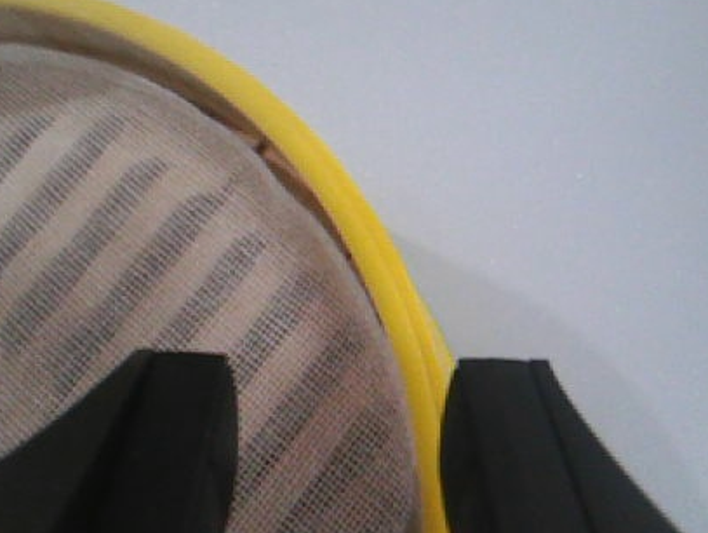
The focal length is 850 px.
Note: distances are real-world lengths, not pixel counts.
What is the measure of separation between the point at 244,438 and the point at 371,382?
0.124 feet

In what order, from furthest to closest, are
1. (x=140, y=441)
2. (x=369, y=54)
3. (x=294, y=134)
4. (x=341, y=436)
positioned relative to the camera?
1. (x=369, y=54)
2. (x=341, y=436)
3. (x=294, y=134)
4. (x=140, y=441)

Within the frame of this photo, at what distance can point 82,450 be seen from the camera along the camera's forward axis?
87 mm

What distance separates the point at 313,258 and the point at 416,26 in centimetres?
9.8

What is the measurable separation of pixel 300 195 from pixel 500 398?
141 millimetres

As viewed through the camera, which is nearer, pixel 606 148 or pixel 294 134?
pixel 294 134

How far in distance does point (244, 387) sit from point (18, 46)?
0.387ft

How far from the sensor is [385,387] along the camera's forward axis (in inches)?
8.99

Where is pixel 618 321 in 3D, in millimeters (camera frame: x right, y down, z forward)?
(80, 16, 263)

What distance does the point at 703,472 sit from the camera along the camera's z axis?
9.94 inches

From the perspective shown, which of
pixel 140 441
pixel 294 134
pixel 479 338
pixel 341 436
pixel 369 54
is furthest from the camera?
pixel 369 54

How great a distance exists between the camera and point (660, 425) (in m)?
0.26

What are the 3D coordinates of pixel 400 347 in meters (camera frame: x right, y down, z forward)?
(0.011, 0.019, 0.198)

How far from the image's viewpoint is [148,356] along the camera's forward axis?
0.11 metres

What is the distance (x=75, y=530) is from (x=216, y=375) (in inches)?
1.27

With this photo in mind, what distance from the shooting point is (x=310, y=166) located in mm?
207

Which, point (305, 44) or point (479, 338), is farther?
point (305, 44)

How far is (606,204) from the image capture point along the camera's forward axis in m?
0.27

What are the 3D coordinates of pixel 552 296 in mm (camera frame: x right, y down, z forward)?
(61, 9, 266)

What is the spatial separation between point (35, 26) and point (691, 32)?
20.1cm

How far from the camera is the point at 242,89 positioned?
0.21 m

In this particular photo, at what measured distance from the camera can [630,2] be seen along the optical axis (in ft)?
0.91

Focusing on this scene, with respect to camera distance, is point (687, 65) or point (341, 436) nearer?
point (341, 436)
